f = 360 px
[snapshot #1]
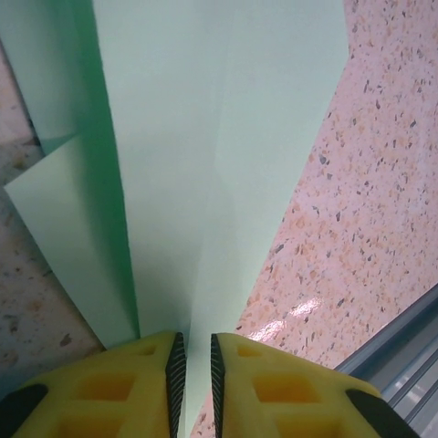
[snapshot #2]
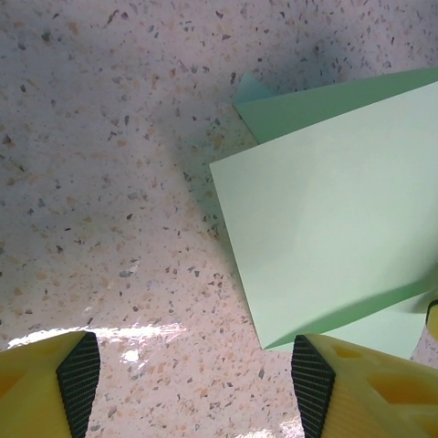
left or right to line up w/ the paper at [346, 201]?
right
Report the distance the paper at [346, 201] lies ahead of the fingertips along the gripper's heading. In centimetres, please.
5.2
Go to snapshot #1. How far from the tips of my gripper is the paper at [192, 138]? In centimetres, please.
5.4
